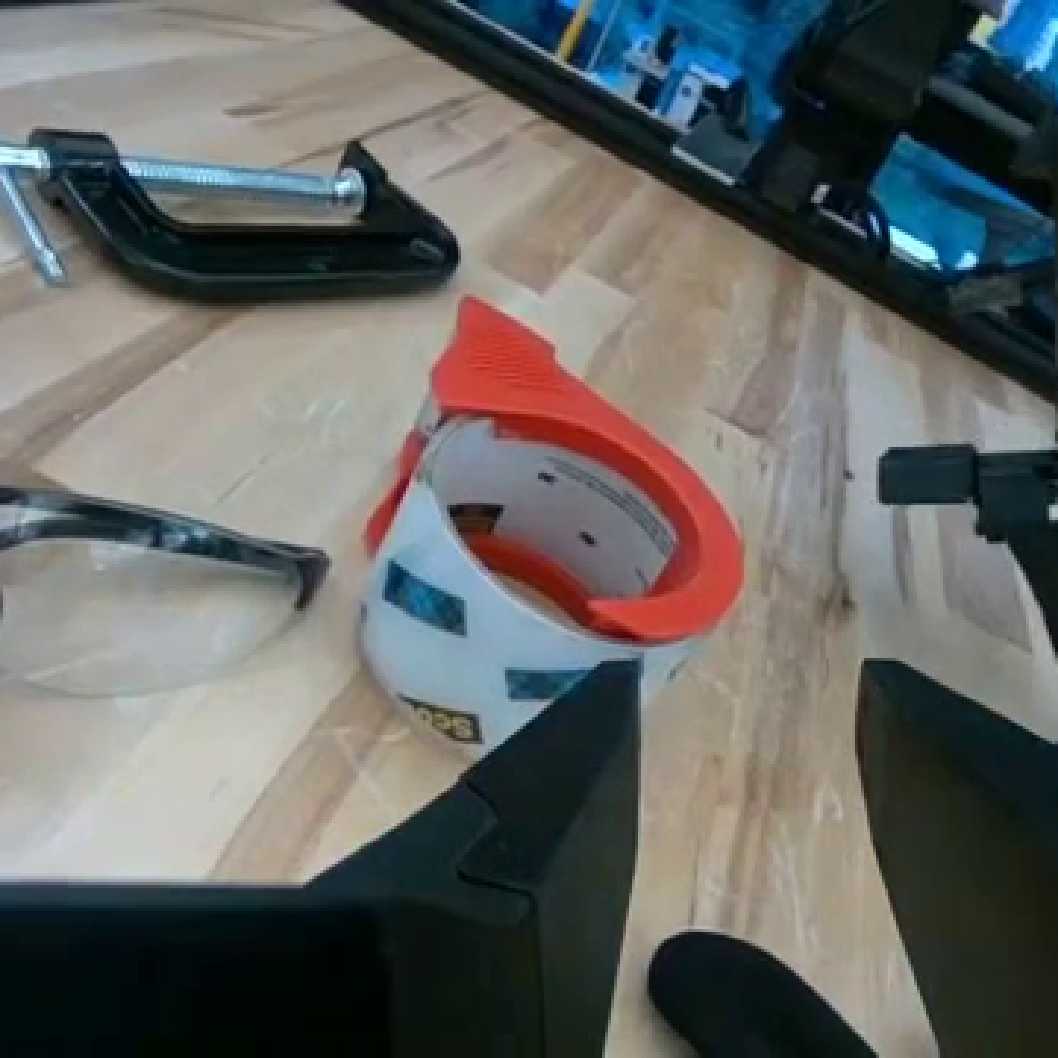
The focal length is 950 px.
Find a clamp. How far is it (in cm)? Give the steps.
Pixel: (380, 254)
Edge pixels: (9, 207), (447, 230)
Size in the image = sqrt((447 - 9)**2 + (230 - 207)**2) = 439 px
True size ~ 16.6 cm
Distance = focal length * true size / size in the image = 950 * 16.6 / 439 = 35.9 cm
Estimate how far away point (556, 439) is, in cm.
26.2
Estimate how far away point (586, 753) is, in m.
0.079
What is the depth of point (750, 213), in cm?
68.7
